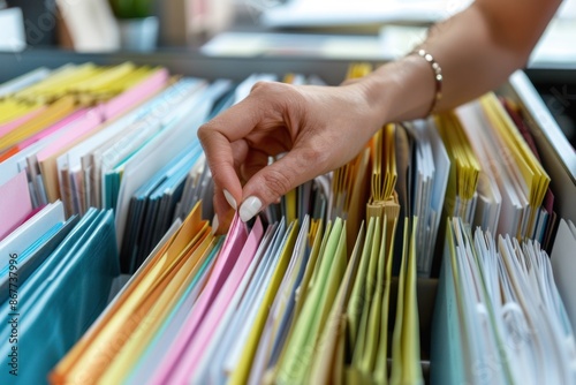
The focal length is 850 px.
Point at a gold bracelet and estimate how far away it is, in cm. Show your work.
Position in the image: (436, 77)
Edges: (424, 50), (433, 111)
Span in pixels = √((433 − 424)² + (111 − 50)²) = 62 px
Real span ≈ 5.2 cm
Depth = focal length × real span / span in pixels = 850 × 5.2 / 62 = 71.3 cm
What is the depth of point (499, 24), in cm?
71.8
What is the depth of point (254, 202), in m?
0.562
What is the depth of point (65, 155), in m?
0.624
